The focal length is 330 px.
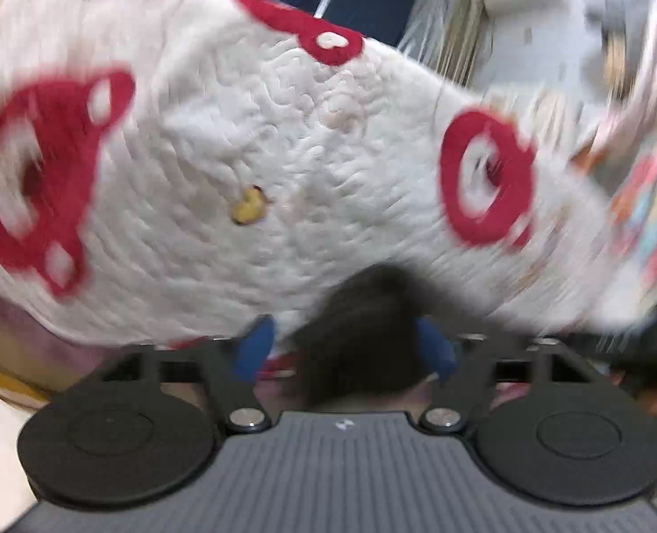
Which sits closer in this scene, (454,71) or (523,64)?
(523,64)

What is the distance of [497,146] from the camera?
0.43 meters

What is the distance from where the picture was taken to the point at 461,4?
1878 mm

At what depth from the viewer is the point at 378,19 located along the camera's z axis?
2039 millimetres

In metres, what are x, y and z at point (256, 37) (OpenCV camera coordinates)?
(-0.079, -0.237, 0.283)

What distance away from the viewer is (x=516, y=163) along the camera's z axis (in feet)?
1.48

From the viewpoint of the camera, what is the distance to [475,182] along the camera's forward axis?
426 millimetres

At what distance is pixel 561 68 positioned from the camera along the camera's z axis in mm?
1276

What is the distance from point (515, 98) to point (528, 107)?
12.8 centimetres

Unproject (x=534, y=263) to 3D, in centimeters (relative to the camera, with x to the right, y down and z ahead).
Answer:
(36.5, 0.0, 51.3)

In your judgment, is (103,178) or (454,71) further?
(454,71)

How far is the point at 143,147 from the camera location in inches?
10.59

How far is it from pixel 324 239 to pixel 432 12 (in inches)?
106.02

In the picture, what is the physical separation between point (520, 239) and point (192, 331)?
499 millimetres

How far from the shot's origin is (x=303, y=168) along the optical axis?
0.33m

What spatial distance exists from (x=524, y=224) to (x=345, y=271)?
325 millimetres
